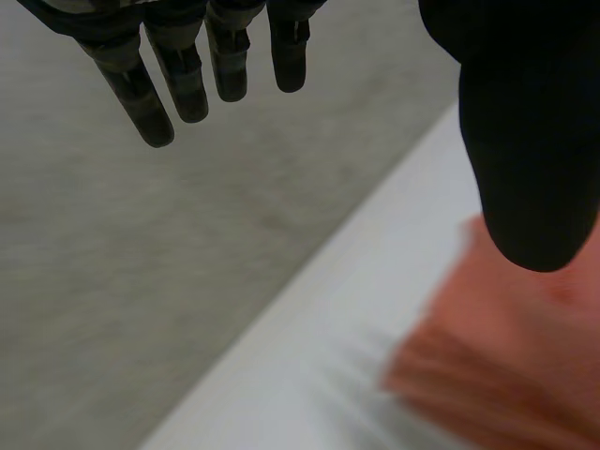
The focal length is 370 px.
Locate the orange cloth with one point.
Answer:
[506, 356]

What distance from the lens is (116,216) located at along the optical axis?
1.983 feet

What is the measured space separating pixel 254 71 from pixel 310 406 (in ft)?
1.899

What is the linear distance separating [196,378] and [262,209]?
0.319 metres

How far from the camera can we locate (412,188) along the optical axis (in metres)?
0.620

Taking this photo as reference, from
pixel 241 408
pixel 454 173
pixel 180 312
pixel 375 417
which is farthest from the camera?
pixel 180 312

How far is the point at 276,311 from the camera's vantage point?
25.40 inches

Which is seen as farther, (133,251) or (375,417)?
(133,251)

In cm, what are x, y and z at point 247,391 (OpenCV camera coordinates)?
(-7.1, 21.7, 48.6)

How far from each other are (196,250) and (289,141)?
10.56 inches

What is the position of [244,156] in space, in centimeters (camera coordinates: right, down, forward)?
(-10.4, -13.2, 67.6)

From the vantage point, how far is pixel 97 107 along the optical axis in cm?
60.0

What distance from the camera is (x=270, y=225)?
0.687 metres

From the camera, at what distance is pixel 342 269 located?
22.67 inches

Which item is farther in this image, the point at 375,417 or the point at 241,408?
the point at 241,408

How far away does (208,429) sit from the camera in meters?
0.479

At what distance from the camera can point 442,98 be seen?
0.824 meters

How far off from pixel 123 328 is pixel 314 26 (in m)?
0.663
